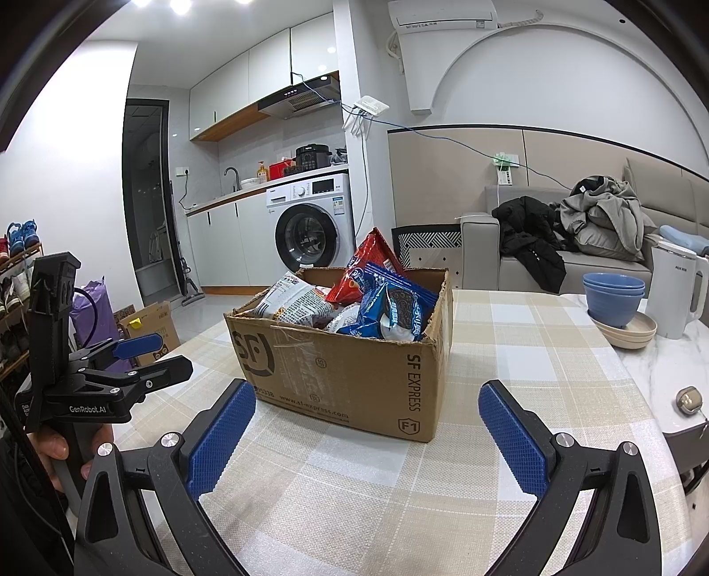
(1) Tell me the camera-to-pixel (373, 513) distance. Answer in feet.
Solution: 0.5 feet.
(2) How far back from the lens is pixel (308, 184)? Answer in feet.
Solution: 5.4 feet.
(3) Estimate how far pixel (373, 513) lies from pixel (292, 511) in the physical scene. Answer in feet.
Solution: 0.2 feet.
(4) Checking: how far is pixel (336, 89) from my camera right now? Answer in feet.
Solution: 5.5 feet.
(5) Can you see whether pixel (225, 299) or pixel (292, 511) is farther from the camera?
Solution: Pixel (225, 299).
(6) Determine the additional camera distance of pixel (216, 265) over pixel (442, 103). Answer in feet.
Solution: 2.1 feet.
